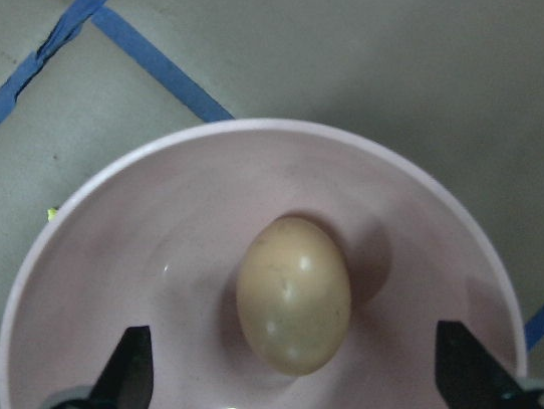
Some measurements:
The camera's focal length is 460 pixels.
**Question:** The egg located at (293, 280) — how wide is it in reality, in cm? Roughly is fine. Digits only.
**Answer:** 4

